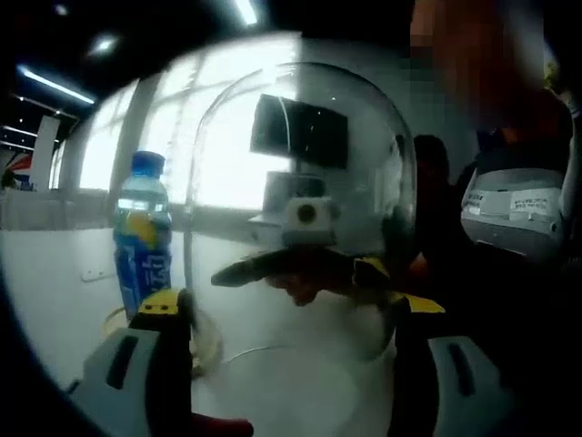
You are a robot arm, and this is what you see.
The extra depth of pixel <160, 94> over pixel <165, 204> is 1.44 m.
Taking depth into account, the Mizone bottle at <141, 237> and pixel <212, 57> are 2.38 m apart.
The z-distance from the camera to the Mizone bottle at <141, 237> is 0.13 m.
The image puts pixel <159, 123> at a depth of 1.57 m.
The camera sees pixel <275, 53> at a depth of 1.43 m.
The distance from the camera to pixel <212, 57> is 1.53 m.
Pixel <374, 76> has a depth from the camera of 1.26 m.
